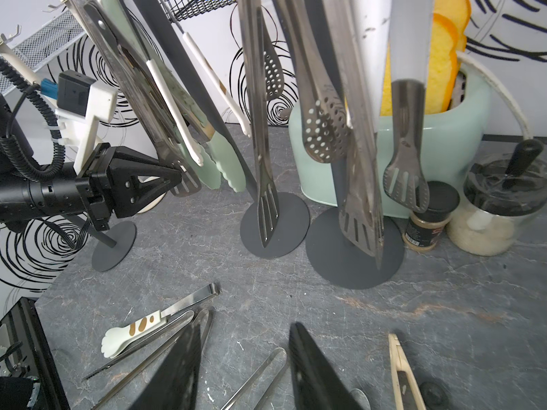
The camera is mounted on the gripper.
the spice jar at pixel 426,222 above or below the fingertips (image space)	above
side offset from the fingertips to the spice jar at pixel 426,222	215 mm right
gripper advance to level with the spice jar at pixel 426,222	172 mm
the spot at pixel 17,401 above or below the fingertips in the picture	below
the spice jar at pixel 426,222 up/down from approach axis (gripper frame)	52 mm down
